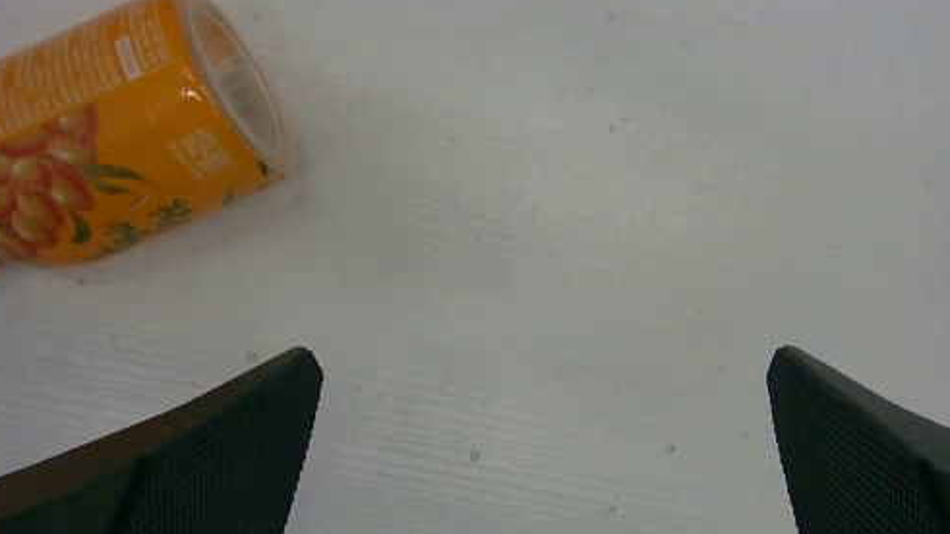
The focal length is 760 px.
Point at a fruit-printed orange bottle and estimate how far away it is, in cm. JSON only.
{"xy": [101, 138], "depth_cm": 19.7}
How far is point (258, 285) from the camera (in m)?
0.27
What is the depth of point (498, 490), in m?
0.30
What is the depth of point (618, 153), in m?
0.31
